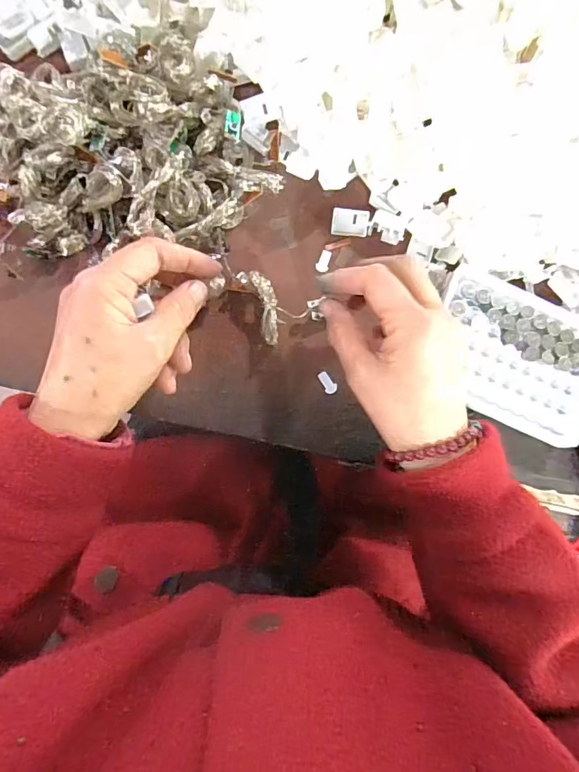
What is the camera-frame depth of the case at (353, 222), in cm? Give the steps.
Opposite edges: (331, 223), (370, 223)
Actual size parallel to the image plane: about 3.0 cm
Size in the image = 370 - 331 = 39 px
Focal length: about 470 px
Depth = focal length * actual size / size in the image = 470 * 3.0 / 39 = 36.2 cm
